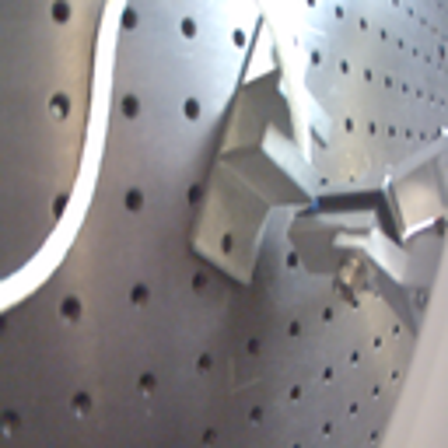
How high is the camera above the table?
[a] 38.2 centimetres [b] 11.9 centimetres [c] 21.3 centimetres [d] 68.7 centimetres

[b] 11.9 centimetres

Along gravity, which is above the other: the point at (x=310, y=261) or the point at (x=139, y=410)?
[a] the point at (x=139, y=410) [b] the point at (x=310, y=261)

[b] the point at (x=310, y=261)

